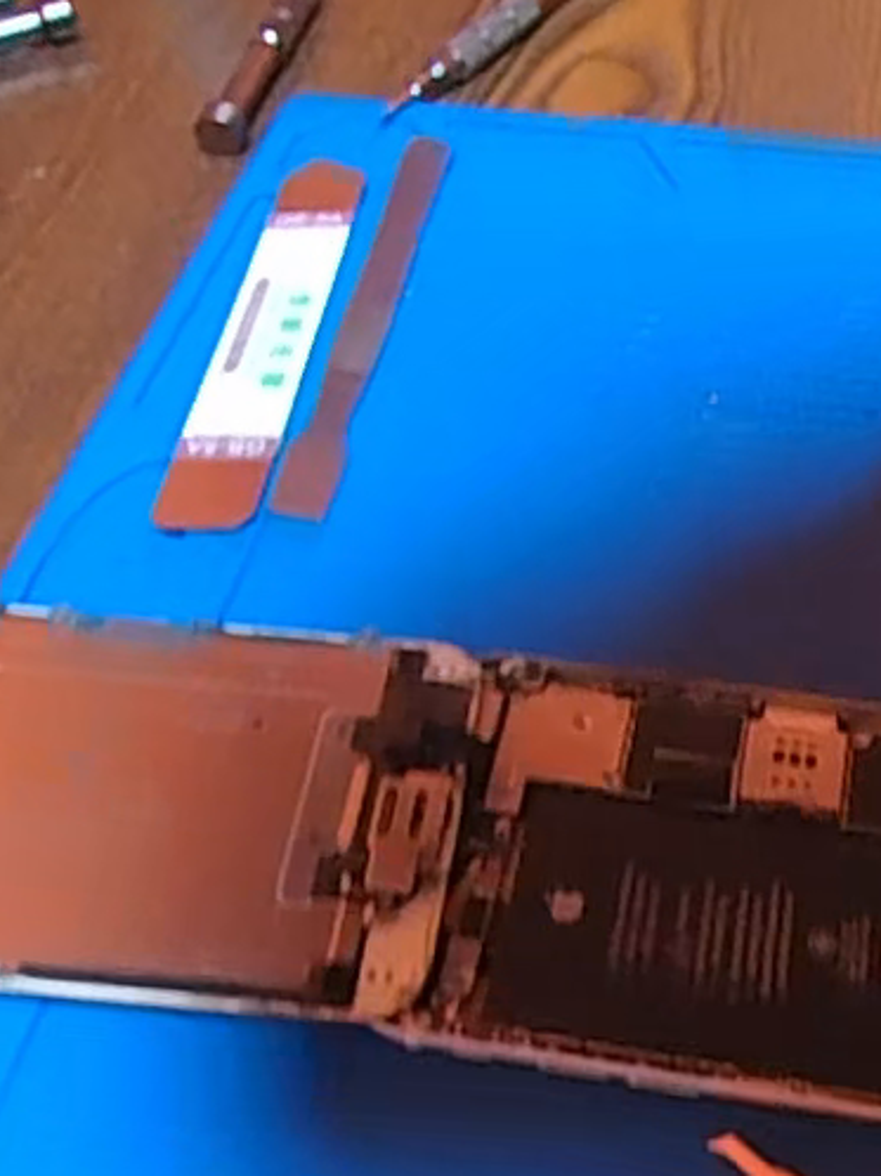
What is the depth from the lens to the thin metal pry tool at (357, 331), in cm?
29.5
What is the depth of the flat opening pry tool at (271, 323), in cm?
29.0
